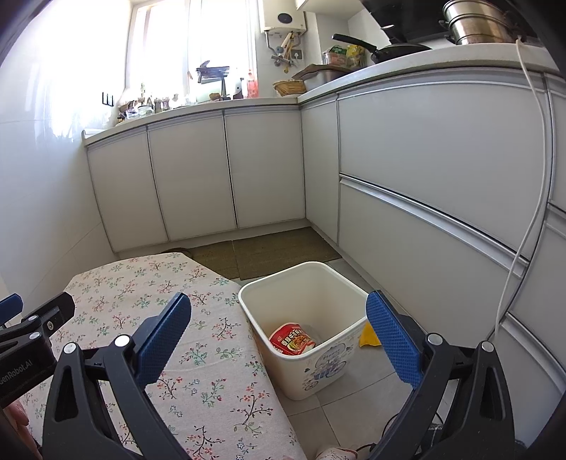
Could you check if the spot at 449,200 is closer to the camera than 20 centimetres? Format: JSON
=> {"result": false}
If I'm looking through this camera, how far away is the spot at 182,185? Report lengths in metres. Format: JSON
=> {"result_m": 1.039}
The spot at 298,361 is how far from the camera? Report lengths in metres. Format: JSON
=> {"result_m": 0.303}
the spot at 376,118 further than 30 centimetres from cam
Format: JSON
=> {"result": true}
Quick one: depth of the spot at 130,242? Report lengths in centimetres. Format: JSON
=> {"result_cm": 107.2}
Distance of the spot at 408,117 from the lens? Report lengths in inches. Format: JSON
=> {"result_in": 16.5}
